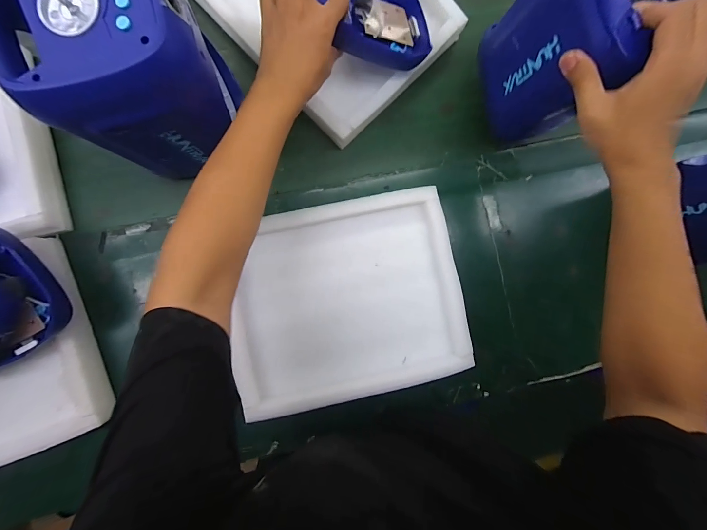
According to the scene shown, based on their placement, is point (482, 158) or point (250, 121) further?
point (482, 158)

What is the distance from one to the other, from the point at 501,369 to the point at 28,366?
27.68 inches

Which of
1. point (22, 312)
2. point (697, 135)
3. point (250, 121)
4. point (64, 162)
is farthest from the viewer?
point (697, 135)

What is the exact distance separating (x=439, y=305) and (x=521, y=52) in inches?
13.95

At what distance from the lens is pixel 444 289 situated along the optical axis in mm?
488

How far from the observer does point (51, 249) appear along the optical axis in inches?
17.77

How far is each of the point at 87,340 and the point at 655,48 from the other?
2.453 feet

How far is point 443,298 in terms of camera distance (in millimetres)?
490

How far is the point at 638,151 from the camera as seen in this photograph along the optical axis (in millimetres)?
301

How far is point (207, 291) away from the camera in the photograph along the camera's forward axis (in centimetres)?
31.1

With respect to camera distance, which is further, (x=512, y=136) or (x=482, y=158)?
(x=482, y=158)

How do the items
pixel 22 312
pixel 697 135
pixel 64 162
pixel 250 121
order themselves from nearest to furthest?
pixel 250 121
pixel 22 312
pixel 64 162
pixel 697 135

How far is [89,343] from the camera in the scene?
1.501 feet

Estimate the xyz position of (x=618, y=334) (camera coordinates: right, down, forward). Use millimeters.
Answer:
(295, 78, 343)

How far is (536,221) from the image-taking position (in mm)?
531

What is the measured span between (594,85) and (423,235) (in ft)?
0.86

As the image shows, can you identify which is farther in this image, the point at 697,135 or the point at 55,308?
the point at 697,135

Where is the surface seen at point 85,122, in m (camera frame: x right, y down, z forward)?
(-0.260, -0.138, 0.300)

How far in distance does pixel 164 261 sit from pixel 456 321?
15.74 inches

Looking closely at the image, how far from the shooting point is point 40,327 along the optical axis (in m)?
0.42

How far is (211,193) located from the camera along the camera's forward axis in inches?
12.63

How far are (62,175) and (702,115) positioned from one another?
43.37 inches

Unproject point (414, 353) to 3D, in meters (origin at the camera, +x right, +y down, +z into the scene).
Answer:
(0.098, 0.142, 0.494)
